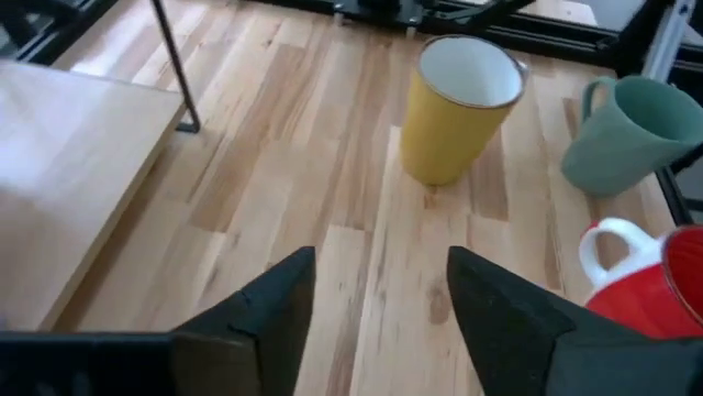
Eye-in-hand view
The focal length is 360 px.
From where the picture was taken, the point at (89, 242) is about 25.8 centimetres away.
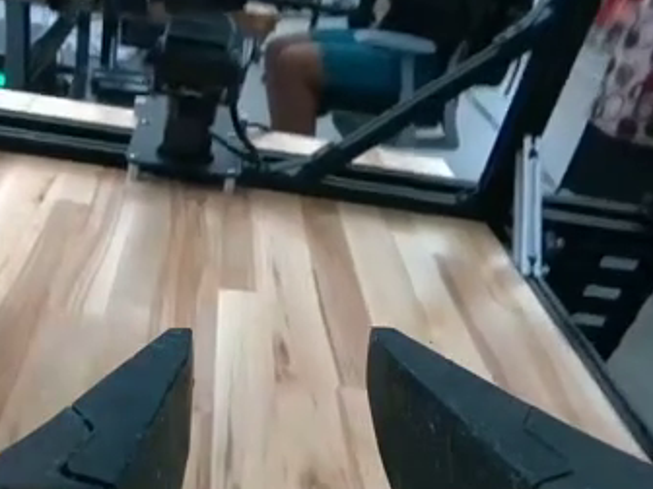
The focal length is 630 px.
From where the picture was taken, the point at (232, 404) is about 42.5 centimetres away.
